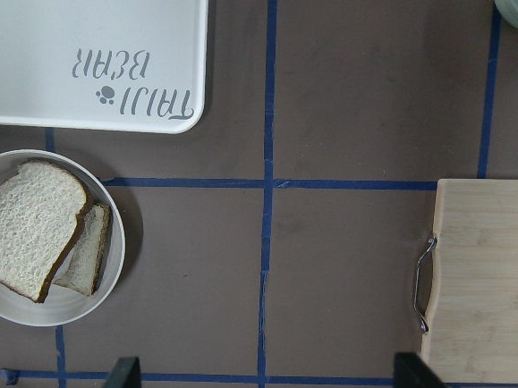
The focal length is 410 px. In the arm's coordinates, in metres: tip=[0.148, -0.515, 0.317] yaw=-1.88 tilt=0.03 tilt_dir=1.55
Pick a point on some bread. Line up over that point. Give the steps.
Bread: at (20, 239)
Where the gripper would land: (251, 237)
Offset right in the image ≈ -0.247 m
Offset up in the image ≈ 0.007 m
Image right, in the arm's axes = (cos(yaw), sin(yaw)) = (cos(-1.88), sin(-1.88)) = (-0.304, -0.953)
Image up, in the arm's axes = (-sin(yaw), cos(yaw)) = (0.953, -0.304)
Move = offset right × image right + offset up × image up = -0.247 × (-0.304, -0.953) + 0.007 × (0.953, -0.304) = (0.082, 0.233) m
Goal = tip + move = (0.148, -0.515) + (0.082, 0.233) = (0.230, -0.282) m
Length of the move = √(0.082² + 0.233²) = 0.247 m
Lined up before the move (within 0.02 m)? 0.247 ≥ 0.02, so no
